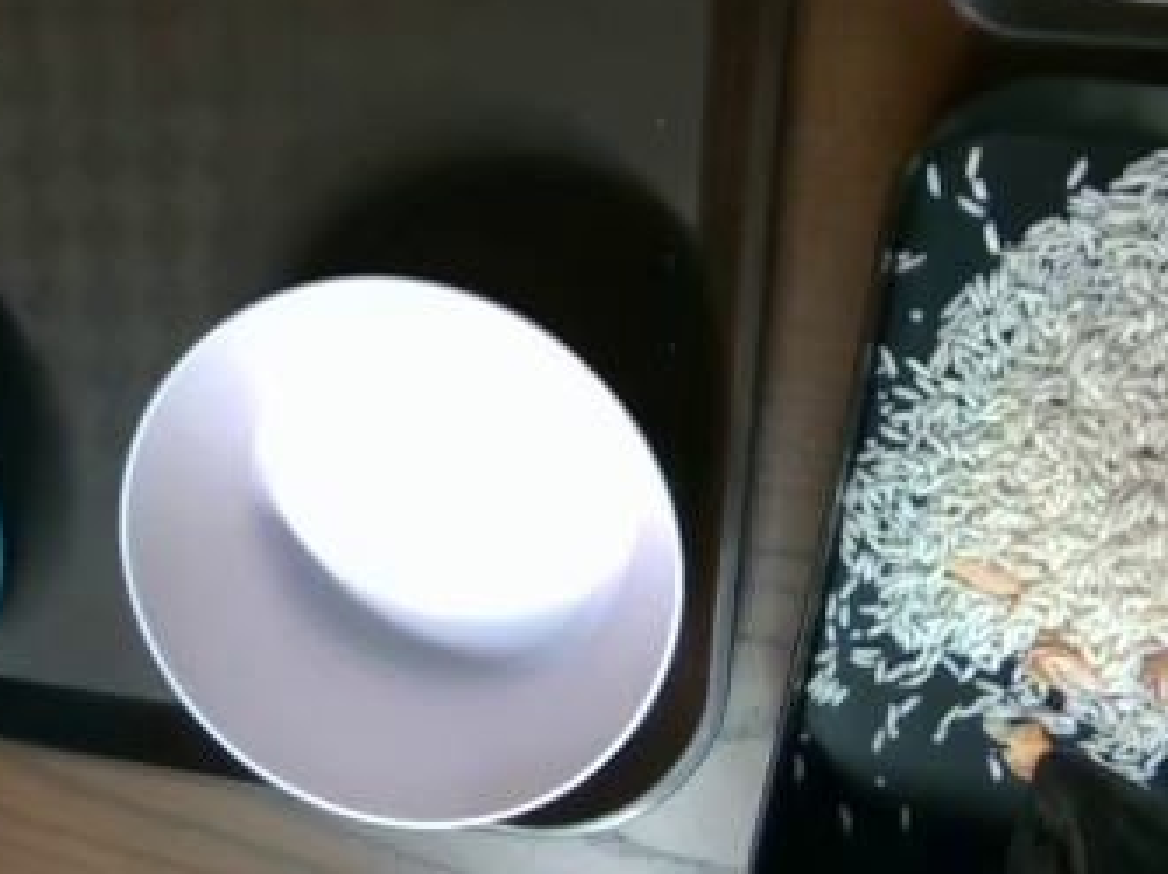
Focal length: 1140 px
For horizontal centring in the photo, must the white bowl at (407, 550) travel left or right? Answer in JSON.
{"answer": "right"}
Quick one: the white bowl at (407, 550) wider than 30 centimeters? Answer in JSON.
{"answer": false}
